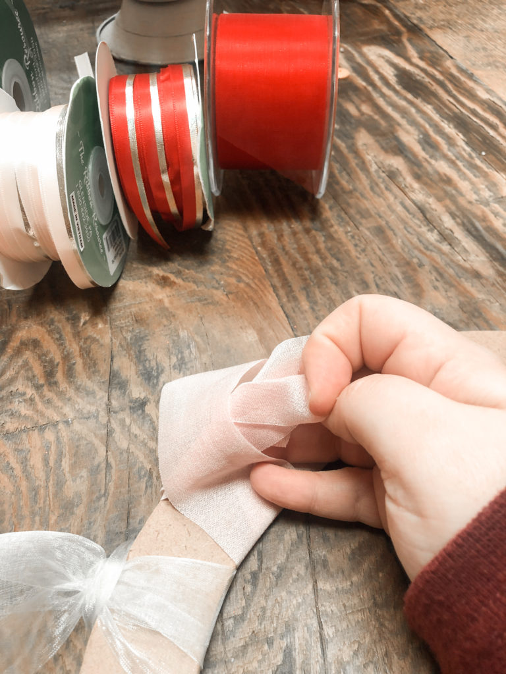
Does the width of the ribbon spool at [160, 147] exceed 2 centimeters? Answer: yep
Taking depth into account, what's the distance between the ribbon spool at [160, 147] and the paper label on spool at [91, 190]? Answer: 3.0 centimeters
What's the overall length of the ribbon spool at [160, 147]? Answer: 6.7 centimeters
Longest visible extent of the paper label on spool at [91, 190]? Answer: 7.7 centimeters
